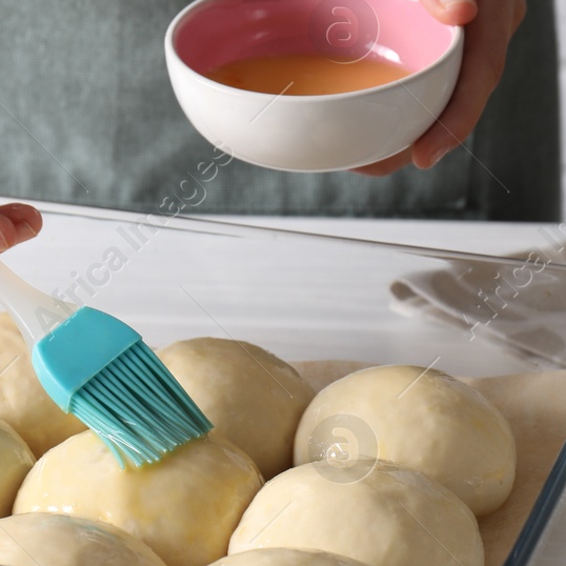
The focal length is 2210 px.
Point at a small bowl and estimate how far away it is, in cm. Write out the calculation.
Pixel: (315, 32)
Edges: (169, 65), (459, 68)
Apparent size = sqrt((459 - 169)^2 + (68 - 65)^2) = 290 px
Actual size ≈ 10.6 cm
Depth = focal length * actual size / apparent size = 2210 * 10.6 / 290 = 80.8 cm
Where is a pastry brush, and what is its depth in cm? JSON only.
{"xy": [48, 323], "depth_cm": 78.0}
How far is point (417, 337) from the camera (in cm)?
88.8
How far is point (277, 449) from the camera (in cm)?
80.5
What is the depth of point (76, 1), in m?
1.03
